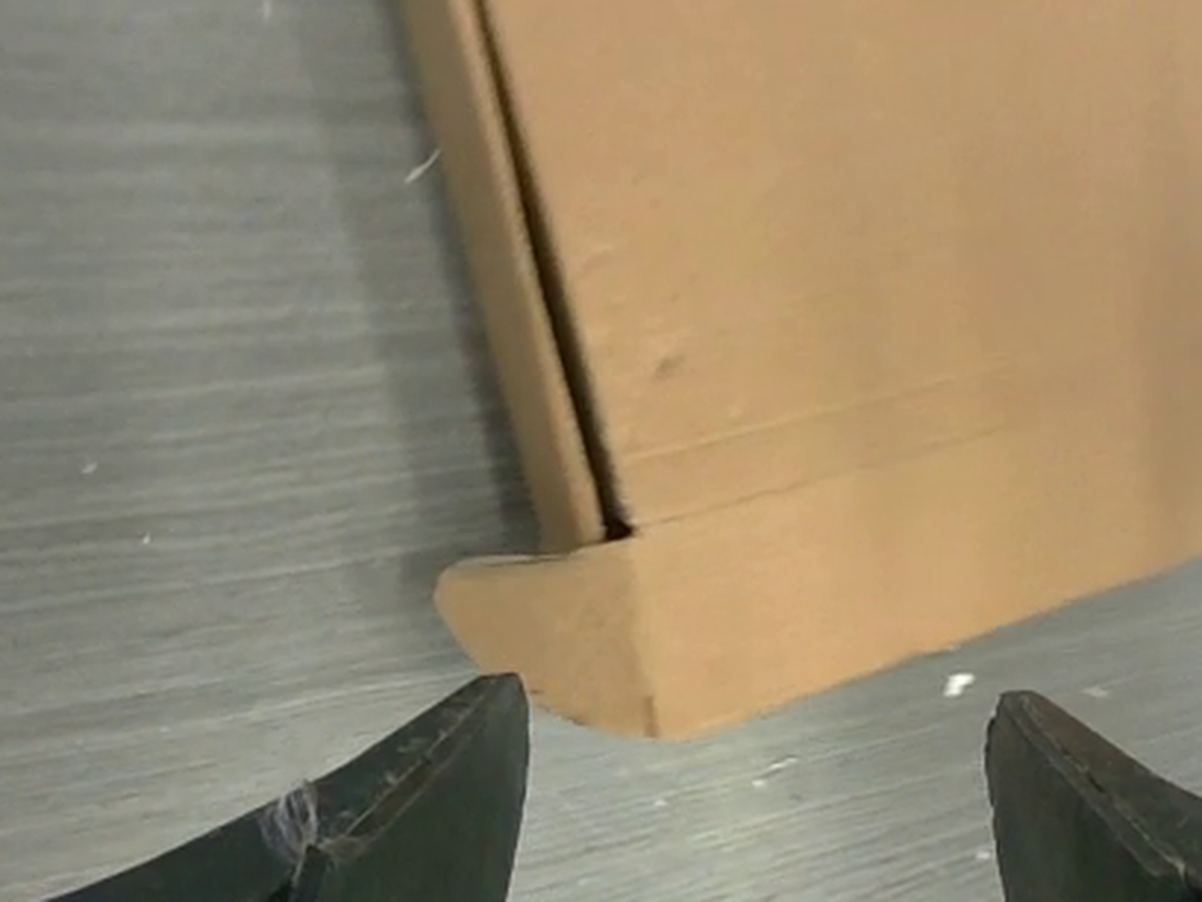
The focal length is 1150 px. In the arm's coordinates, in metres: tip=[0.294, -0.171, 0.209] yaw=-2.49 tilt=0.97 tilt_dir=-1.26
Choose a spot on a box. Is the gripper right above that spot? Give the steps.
Box: pixel (856, 160)
Going straight down, the gripper lands at: (461, 627)
Error right in the image ≈ 0.097 m
Error up in the image ≈ 0.129 m
Image right, in the arm's axes = (cos(yaw), sin(yaw)) = (cos(-2.49), sin(-2.49)) = (-0.795, -0.606)
Image up, in the arm's axes = (-sin(yaw), cos(yaw)) = (0.606, -0.795)
Move = error right * image right + error up * image up = 0.097 * (-0.795, -0.606) + 0.129 * (0.606, -0.795) = (0.001, -0.161) m
New position = tip + move = (0.294, -0.171) + (0.001, -0.161) = (0.295, -0.332) m
Length of the move = sqrt(0.001^2 + (-0.161)^2) = 0.161 m
Lined up (within 0.02 m)? 0.161 >= 0.02, so no
